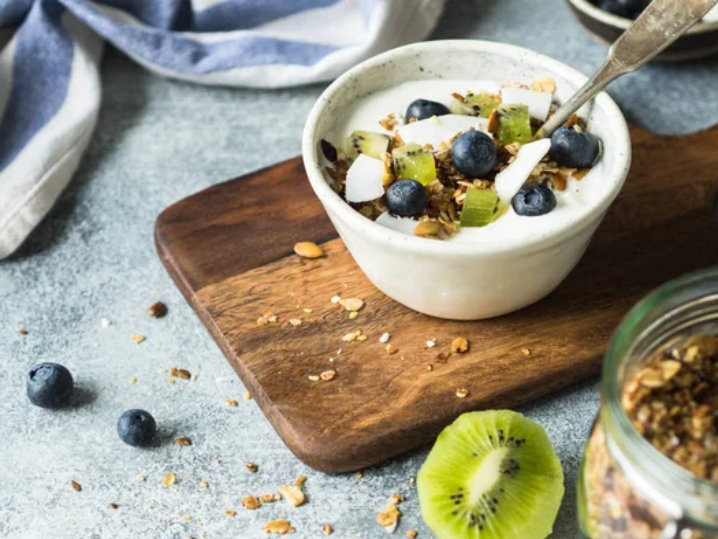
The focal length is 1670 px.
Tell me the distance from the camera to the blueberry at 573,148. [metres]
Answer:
around 0.640 m
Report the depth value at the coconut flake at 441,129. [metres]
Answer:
around 0.651 m
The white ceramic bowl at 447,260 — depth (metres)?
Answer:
around 0.610 m
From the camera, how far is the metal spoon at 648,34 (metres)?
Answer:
around 0.647 m
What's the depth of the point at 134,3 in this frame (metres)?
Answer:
around 0.798 m
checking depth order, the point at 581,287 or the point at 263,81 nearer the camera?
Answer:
the point at 581,287
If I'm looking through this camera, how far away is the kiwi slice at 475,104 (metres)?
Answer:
around 0.670 m
